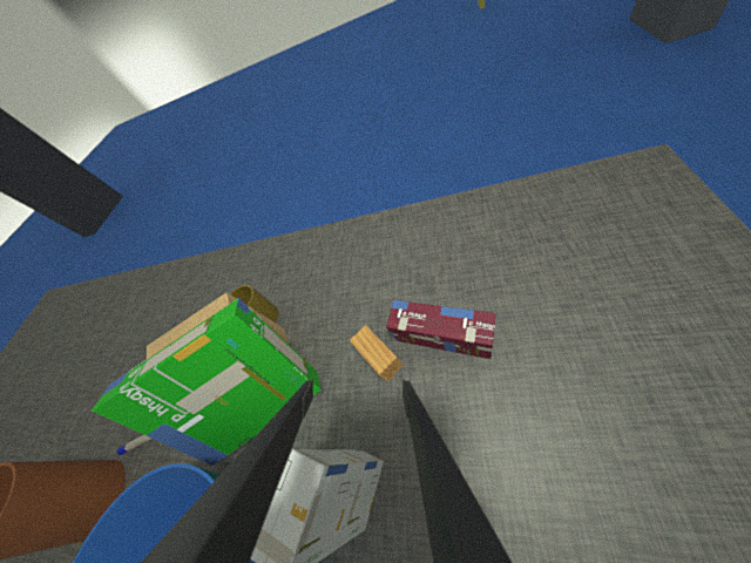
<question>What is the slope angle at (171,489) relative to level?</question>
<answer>75°.</answer>
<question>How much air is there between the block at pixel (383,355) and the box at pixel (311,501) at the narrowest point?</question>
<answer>7.4 cm.</answer>
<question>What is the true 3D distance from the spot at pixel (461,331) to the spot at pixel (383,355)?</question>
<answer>8.8 cm.</answer>
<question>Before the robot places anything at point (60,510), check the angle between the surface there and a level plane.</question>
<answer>90°.</answer>
